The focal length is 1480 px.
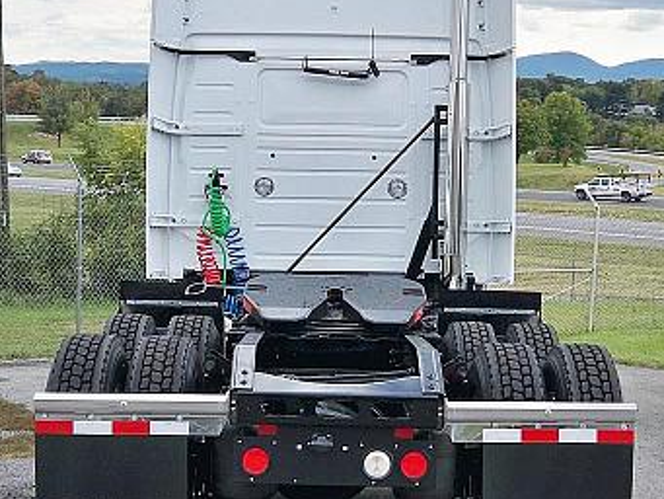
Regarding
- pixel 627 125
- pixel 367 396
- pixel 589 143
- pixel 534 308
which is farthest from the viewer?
pixel 627 125

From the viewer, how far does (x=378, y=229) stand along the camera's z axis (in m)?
9.40

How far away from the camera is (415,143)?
9342 millimetres

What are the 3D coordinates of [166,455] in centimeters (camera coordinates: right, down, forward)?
(-76, 94, 683)

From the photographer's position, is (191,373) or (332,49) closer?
(191,373)

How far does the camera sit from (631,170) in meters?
49.4

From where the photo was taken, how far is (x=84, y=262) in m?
19.9

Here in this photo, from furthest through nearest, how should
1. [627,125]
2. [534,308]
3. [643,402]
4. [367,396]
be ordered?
[627,125]
[643,402]
[534,308]
[367,396]

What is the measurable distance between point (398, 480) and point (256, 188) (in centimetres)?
315

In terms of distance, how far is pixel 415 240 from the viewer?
938 centimetres

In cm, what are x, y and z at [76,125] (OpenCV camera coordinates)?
(-446, -216, 2594)

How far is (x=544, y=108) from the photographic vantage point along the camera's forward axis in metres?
29.8

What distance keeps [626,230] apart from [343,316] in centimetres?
3269

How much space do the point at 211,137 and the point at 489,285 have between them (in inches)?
79.9

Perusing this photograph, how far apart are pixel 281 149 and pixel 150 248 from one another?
105 cm

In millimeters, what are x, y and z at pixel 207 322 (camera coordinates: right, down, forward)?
(-646, 379, 7695)

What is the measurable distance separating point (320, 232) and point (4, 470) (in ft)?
8.43

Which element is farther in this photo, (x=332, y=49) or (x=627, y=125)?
(x=627, y=125)

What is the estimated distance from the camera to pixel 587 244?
110ft

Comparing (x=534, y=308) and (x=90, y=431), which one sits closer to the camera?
(x=90, y=431)

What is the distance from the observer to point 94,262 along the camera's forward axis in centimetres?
1996

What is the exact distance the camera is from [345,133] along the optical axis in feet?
30.7

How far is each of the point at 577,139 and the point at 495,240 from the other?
85.1 feet
